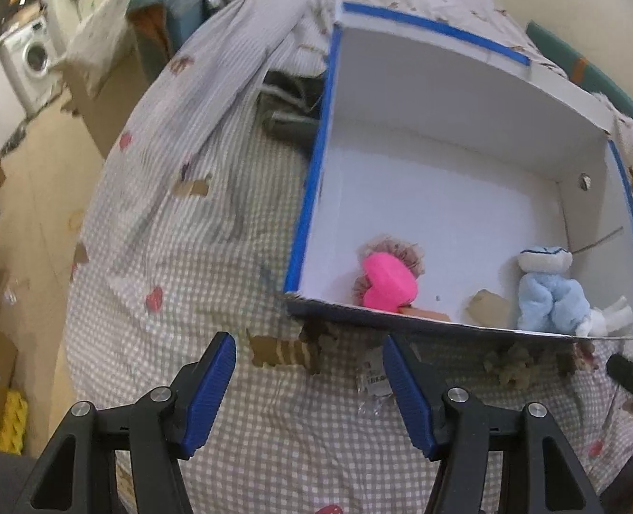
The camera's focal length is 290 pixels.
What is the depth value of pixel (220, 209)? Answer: It's 283 mm away.
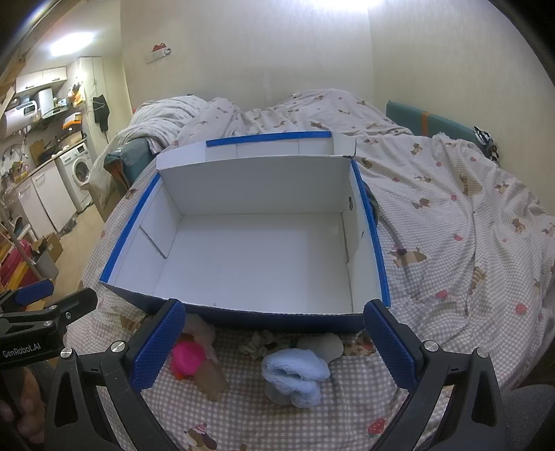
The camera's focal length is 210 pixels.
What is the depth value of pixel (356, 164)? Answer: It's 282 mm away.
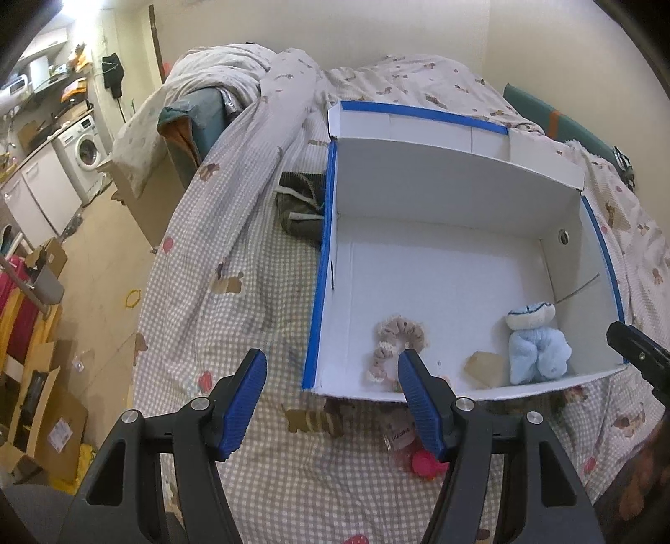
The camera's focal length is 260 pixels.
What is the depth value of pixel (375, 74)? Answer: It's 888 mm away.
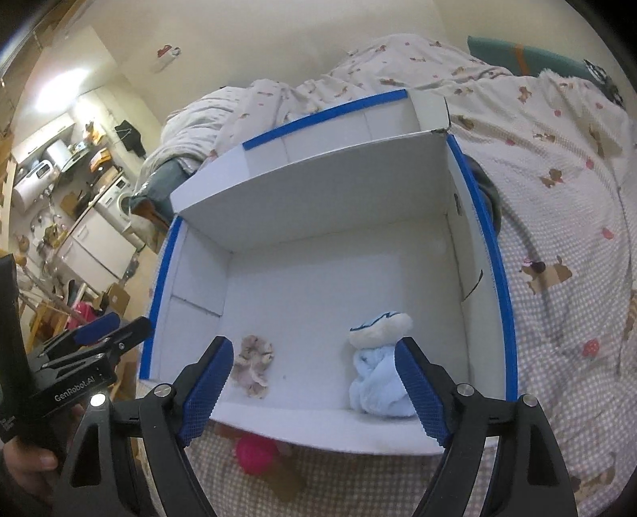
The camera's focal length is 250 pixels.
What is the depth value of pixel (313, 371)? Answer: It's 252 mm away.
